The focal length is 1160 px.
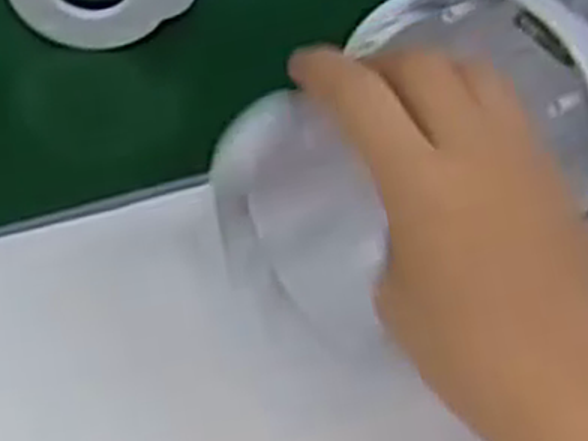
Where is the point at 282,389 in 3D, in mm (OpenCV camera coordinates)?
(-5, 67, 478)

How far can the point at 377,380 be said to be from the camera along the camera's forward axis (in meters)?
0.47

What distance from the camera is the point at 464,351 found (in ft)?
1.26

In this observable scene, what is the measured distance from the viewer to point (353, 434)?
1.541ft

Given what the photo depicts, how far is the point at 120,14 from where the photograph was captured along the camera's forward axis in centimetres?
57.7

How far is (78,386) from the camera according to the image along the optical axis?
482mm

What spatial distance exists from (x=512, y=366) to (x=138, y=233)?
0.563ft

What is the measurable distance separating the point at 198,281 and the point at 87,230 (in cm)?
5.1

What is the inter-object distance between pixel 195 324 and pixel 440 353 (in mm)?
130

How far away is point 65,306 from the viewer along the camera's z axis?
0.48m

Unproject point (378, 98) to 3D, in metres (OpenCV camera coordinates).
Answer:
(0.026, -0.039, 0.383)

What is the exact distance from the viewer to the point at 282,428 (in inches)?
18.73

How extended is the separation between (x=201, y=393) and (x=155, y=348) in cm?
2.6

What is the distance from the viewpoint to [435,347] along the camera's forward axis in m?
0.39

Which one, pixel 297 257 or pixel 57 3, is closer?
pixel 297 257

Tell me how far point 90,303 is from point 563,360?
196 mm

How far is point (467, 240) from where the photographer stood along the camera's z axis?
14.97 inches

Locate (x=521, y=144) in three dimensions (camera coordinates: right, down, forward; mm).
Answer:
(69, -24, 385)

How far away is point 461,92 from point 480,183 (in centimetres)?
3.2
